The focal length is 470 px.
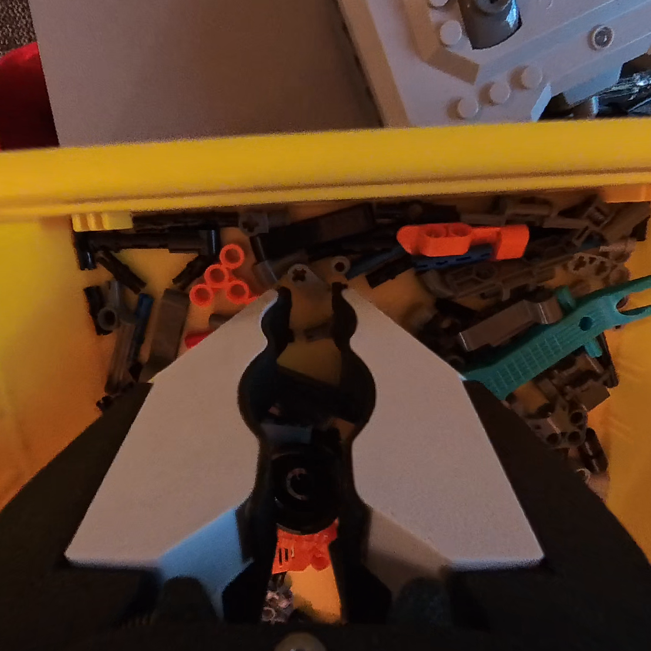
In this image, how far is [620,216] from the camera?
15.0 centimetres

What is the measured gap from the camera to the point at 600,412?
18.5 cm

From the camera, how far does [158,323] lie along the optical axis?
15.4 cm

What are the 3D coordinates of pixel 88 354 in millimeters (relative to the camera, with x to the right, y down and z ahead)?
(-77, 10, 151)

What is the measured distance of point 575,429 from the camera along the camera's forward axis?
0.579 ft

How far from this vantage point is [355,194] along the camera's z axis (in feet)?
0.231

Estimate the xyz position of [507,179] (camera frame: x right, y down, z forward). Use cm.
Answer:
(2.5, -2.0, 6.6)

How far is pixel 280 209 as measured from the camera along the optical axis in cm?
14.5

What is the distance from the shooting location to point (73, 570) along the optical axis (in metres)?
0.062

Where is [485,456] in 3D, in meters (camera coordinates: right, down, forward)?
(0.027, 0.022, 0.079)

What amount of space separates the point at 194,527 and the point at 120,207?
52 mm

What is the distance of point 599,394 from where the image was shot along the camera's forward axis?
178mm

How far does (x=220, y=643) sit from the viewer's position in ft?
0.167
